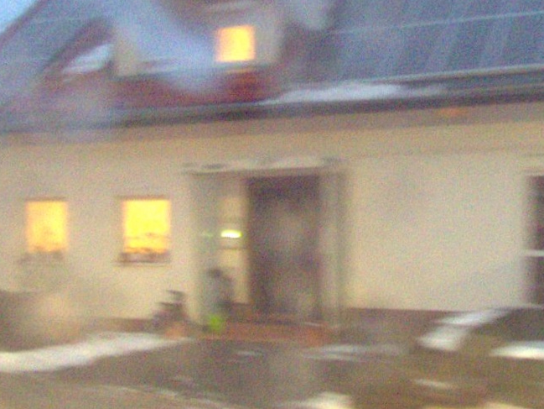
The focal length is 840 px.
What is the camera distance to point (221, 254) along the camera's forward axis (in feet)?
46.8

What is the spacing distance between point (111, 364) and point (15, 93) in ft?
22.8

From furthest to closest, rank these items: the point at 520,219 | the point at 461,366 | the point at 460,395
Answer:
the point at 520,219 > the point at 461,366 > the point at 460,395

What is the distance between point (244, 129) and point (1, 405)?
260 inches

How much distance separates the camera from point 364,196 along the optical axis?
13.2m

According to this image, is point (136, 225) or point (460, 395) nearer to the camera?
point (460, 395)

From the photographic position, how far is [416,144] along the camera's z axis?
42.1 feet

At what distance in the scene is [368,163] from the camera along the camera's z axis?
518 inches

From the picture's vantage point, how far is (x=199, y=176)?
13741 millimetres

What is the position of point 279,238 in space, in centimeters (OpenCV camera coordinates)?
(15, 57, 1406)

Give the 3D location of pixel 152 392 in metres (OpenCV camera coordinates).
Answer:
(-1.27, 1.97, 9.07)

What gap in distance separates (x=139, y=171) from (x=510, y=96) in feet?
22.0

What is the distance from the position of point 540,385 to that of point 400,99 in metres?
6.74

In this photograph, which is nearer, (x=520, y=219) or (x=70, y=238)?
(x=520, y=219)

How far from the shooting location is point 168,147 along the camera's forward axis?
14.9 m

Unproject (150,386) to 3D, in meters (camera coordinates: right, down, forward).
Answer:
(-1.35, 1.98, 9.40)

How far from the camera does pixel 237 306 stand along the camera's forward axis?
14141 mm

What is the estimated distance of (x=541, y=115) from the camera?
12.0 m

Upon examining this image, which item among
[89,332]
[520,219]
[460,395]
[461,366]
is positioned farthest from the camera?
[89,332]

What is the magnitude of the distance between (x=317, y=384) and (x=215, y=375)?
1.60 m

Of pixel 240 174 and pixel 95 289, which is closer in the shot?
pixel 240 174

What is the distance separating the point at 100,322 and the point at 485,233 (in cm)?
717

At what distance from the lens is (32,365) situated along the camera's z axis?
11613 millimetres
